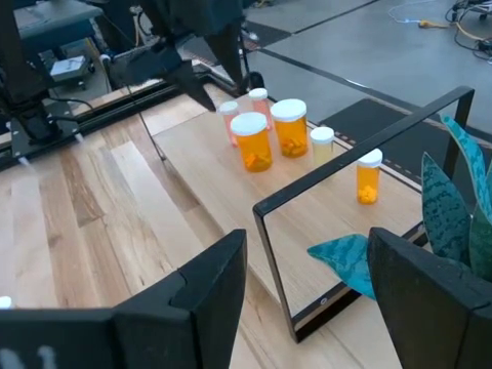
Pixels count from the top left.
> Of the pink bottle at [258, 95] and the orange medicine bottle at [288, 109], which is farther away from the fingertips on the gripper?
pink bottle
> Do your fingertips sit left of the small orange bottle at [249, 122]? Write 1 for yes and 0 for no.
0
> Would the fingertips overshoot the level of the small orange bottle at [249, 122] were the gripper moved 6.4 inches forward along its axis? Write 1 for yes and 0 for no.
0
